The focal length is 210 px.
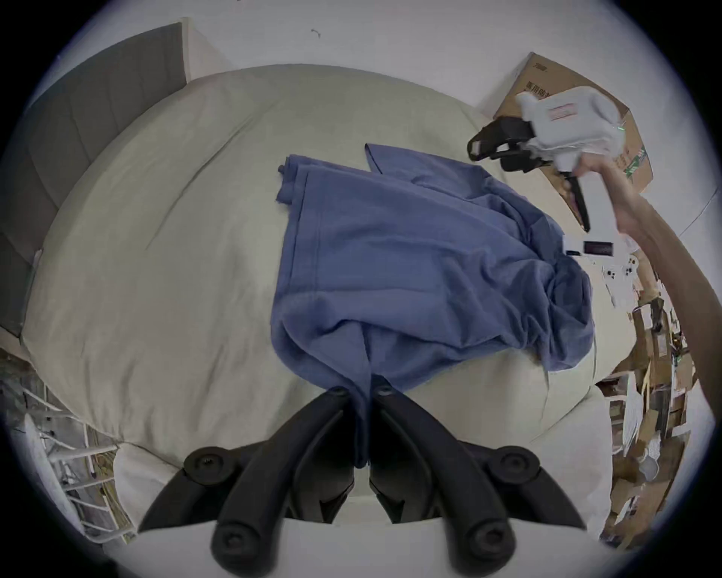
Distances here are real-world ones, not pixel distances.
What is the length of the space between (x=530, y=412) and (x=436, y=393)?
13.5cm

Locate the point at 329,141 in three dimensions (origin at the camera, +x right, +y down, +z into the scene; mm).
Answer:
(-45, -208, 252)

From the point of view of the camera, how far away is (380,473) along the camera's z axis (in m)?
0.075

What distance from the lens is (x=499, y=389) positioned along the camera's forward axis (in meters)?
0.162

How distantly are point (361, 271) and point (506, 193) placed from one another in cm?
26.3

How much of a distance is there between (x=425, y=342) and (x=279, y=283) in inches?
4.76

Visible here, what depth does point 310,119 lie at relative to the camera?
27.5cm

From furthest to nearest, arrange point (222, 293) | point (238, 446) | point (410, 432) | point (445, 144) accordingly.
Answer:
point (445, 144), point (222, 293), point (238, 446), point (410, 432)

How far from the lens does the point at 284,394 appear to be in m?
0.128

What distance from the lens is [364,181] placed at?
0.195 meters

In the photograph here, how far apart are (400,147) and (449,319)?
0.893 ft

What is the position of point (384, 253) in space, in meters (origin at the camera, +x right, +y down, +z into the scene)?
(0.020, -0.032, 0.183)

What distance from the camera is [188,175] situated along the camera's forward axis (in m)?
0.182

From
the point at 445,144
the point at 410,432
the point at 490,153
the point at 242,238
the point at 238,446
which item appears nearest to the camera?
the point at 410,432

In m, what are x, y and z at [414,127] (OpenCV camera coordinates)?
(0.107, -0.324, 0.338)

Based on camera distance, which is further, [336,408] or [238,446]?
[238,446]

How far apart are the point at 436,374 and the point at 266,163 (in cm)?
28.5

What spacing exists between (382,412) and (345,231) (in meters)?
0.144

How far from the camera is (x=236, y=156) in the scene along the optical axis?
20.8 centimetres

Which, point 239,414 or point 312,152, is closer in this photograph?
point 239,414

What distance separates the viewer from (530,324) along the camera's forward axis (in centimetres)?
17.3

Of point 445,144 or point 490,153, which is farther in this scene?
point 445,144

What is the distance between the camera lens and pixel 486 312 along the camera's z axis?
17.3cm
